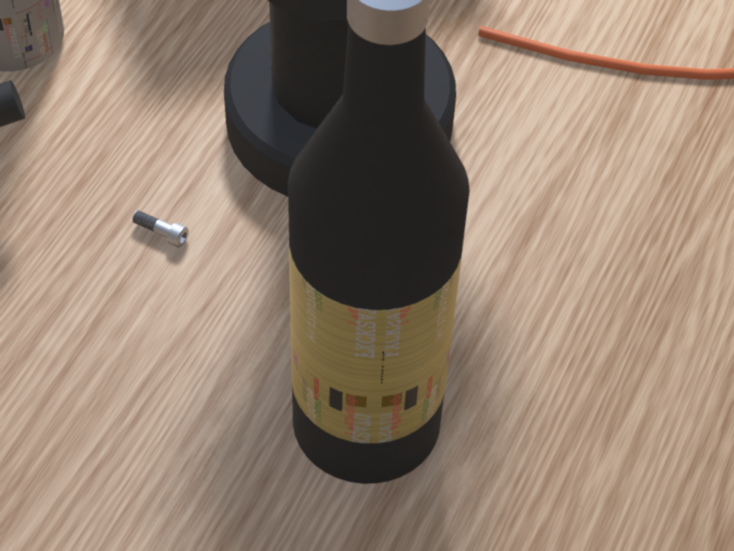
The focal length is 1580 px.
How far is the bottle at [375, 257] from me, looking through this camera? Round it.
The bottle at [375, 257] sits about 63 cm away.

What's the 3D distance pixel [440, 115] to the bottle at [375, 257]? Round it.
I'd say 27 cm.

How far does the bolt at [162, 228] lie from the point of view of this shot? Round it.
That's 86 cm.

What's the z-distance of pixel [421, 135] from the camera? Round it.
Roughly 62 cm from the viewpoint.

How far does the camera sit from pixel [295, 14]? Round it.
About 81 cm from the camera.

